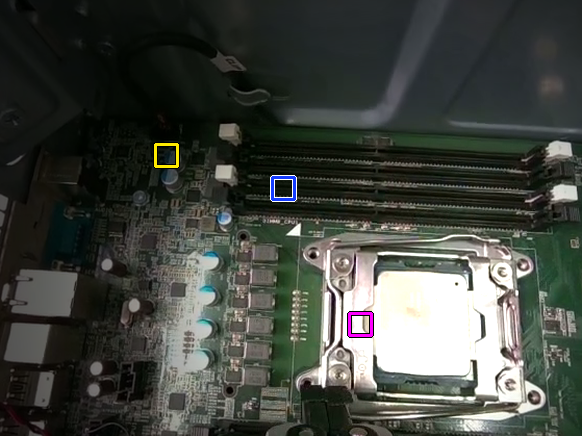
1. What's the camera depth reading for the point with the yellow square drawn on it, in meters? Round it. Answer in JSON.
{"estimate_m": 0.19}
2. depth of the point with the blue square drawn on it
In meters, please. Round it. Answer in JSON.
{"estimate_m": 0.19}
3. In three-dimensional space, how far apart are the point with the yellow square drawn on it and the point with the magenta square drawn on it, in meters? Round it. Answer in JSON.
{"estimate_m": 0.11}
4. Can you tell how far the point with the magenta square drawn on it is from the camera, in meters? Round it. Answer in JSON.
{"estimate_m": 0.17}
